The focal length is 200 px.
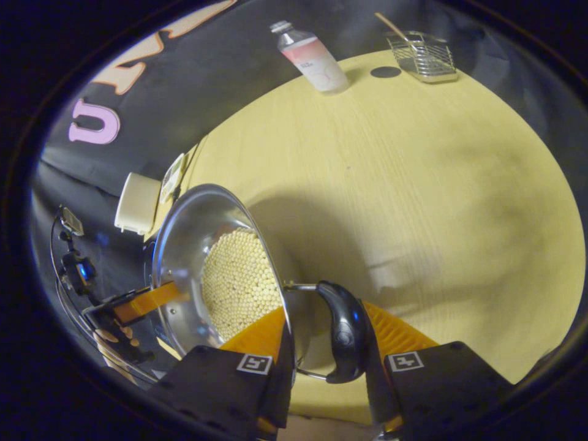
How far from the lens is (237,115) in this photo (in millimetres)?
407

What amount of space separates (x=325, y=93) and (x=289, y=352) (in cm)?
35.2

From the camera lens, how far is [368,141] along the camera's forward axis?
0.191m

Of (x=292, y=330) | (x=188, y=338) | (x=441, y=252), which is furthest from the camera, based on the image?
(x=188, y=338)

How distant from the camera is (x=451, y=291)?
0.110 meters

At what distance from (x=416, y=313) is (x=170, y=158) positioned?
2.615 feet

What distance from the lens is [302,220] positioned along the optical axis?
21.0 centimetres

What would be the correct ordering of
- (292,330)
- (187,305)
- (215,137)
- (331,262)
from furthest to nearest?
(215,137) > (187,305) > (331,262) > (292,330)

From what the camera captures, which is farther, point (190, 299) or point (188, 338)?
point (190, 299)

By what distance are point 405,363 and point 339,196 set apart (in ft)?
0.569

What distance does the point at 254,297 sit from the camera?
0.215 metres

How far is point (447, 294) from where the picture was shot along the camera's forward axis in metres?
0.111

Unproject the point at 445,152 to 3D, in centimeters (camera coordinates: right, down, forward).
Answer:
(14.5, -7.9, 13.8)

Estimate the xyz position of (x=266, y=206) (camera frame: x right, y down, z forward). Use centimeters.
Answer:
(-3.5, -2.1, 24.6)

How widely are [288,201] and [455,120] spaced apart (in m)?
0.231

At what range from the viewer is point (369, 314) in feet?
0.330

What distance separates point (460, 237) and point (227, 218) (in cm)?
25.4

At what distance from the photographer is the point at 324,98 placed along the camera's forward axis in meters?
0.253

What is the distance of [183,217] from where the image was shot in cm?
24.0

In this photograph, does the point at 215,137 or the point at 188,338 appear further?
the point at 215,137

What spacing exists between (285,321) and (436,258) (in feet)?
0.425

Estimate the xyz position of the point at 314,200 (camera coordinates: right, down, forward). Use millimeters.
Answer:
(22, -24, 208)

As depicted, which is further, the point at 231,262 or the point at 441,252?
the point at 231,262
